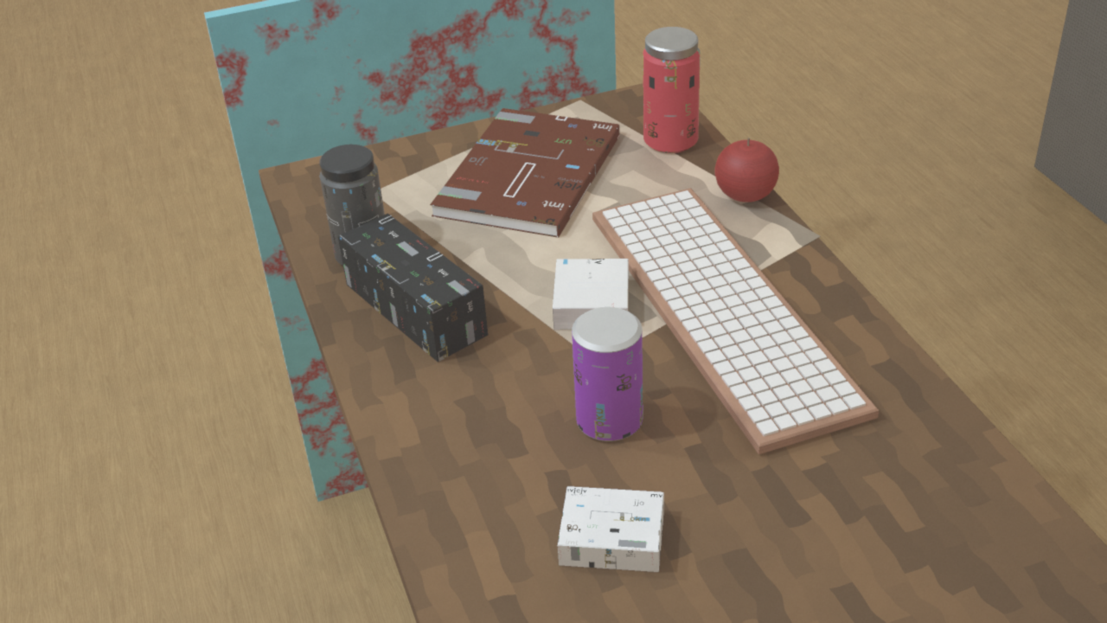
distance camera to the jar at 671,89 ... 163 cm
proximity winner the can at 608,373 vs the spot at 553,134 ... The can at 608,373
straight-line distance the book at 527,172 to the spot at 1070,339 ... 151 cm
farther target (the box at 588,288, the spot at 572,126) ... The spot at 572,126
